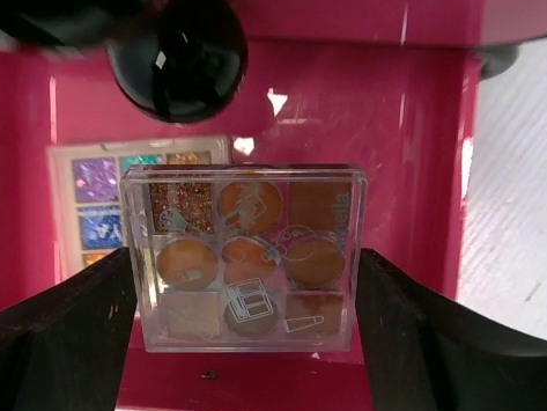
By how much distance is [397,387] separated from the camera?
0.10 meters

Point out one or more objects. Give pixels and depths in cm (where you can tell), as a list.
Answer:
- open pink drawer [422, 110]: 17.3 cm
- clear eyeshadow palette [242, 257]
- glitter palette [97, 197]: 17.6 cm
- round black knob [179, 53]: 9.2 cm

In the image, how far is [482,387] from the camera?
0.06 m

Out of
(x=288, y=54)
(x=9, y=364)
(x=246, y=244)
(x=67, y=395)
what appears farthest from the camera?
(x=288, y=54)

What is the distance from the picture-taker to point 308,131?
0.18 meters

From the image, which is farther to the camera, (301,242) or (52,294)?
(301,242)

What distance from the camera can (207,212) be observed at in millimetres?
141

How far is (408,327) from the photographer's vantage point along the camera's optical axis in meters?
0.09

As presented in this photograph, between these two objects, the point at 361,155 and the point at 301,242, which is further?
the point at 361,155

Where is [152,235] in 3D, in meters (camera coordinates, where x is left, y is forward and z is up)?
(0.039, 0.144, -0.010)

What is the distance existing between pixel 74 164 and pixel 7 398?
0.12m

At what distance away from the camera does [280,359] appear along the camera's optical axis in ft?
0.61

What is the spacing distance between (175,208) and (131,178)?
0.053 ft

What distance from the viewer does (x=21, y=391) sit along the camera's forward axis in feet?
0.25

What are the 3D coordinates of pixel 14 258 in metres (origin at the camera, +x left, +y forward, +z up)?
(0.100, 0.170, -0.021)

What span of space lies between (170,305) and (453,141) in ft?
0.36

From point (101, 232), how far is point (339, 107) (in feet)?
0.35

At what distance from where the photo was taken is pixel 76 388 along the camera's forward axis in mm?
99
